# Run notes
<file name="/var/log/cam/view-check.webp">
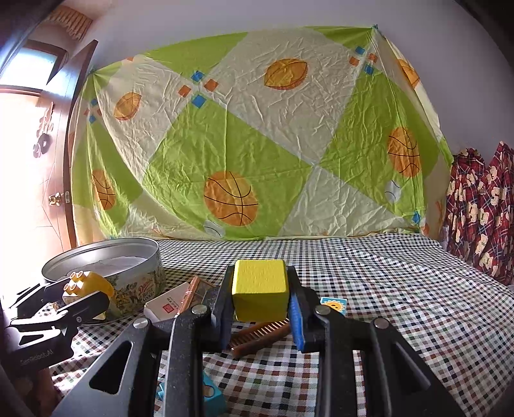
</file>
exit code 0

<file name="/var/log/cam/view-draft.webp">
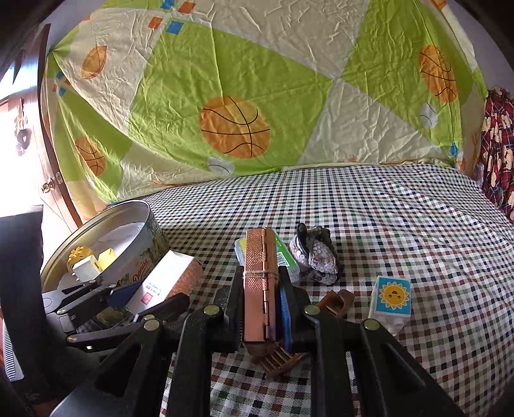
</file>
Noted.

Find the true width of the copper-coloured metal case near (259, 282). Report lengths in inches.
0.7 inches

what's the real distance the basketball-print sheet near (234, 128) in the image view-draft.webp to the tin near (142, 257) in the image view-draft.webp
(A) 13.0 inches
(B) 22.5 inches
A

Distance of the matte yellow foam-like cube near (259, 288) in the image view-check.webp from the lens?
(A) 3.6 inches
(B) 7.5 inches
A

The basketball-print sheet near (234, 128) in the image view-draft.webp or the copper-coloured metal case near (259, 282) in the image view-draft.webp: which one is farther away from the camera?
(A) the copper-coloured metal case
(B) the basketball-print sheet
B

